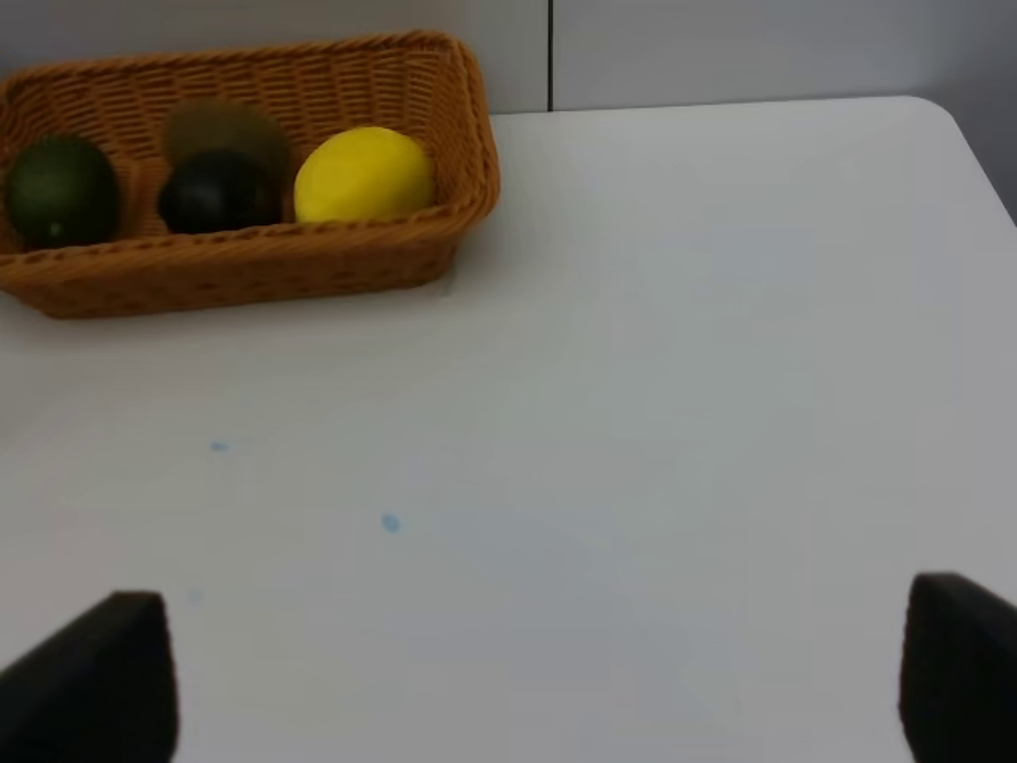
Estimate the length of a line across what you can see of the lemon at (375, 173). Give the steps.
True span ≈ 7.4 cm
Endpoints: (298, 176), (431, 171)
Span in pixels = √((431 - 298)² + (176 - 171)²) = 133 px
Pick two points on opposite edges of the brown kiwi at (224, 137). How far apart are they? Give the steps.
True span ≈ 8.3 cm
Endpoints: (166, 127), (291, 149)
Span in pixels = √((291 - 166)² + (149 - 127)²) = 127 px
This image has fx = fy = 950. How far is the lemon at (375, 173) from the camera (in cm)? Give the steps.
Depth = focal length × true span / span in pixels = 950 × 7.4 / 133 = 52.9 cm
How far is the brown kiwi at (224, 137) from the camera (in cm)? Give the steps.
Depth = focal length × true span / span in pixels = 950 × 8.3 / 127 = 62.1 cm
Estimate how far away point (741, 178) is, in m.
0.62
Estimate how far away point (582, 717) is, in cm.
38.4
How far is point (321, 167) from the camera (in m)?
0.52
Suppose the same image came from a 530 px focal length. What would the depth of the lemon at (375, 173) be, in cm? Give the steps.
Depth = focal length × true span / span in pixels = 530 × 7.4 / 133 = 29.5 cm
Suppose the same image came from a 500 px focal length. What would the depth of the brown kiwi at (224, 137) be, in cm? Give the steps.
Depth = focal length × true span / span in pixels = 500 × 8.3 / 127 = 32.7 cm
